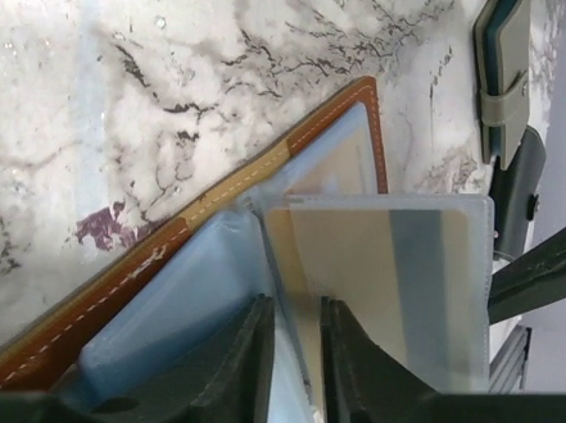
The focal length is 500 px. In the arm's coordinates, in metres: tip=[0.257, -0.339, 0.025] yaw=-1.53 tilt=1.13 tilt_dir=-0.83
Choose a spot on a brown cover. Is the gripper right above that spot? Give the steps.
Brown cover: at (40, 355)
Spot straight below the gripper: (294, 310)
Offset right in the image ≈ -0.070 m
Offset up in the image ≈ 0.012 m (measured in the arm's xy plane; from this camera angle, the point appears below the landing spot)
Image right, in the arm's axes = (cos(yaw), sin(yaw)) = (cos(-1.53), sin(-1.53)) = (0.041, -0.999)
Image up, in the arm's axes = (-sin(yaw), cos(yaw)) = (0.999, 0.041)
Move = offset right · image right + offset up · image up = -0.070 · (0.041, -0.999) + 0.012 · (0.999, 0.041) = (0.009, 0.070) m
New position = tip + move = (0.257, -0.339) + (0.009, 0.070) = (0.266, -0.269) m
Length of the move = √(0.009² + 0.070²) = 0.071 m
Lined up (within 0.02 m)? 0.071 ≥ 0.02, so no
